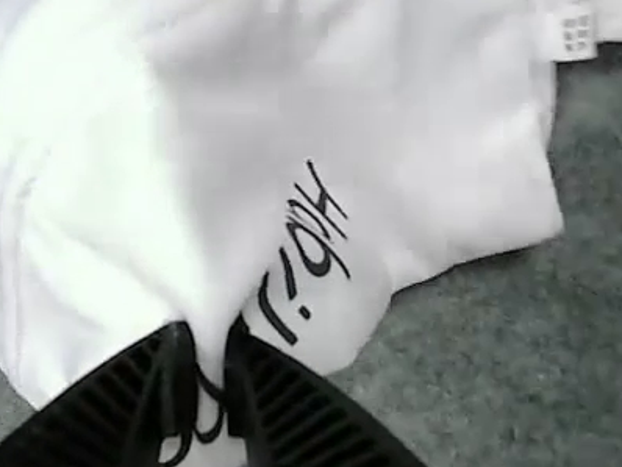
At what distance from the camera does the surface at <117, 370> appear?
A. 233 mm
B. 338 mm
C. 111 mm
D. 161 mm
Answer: C. 111 mm
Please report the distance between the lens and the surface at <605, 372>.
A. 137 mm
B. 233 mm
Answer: B. 233 mm
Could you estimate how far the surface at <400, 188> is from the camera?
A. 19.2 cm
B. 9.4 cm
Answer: A. 19.2 cm
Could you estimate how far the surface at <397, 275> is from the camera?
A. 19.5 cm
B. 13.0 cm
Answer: A. 19.5 cm
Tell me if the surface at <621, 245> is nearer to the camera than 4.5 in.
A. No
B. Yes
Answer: A. No
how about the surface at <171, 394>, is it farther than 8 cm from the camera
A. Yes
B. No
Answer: A. Yes
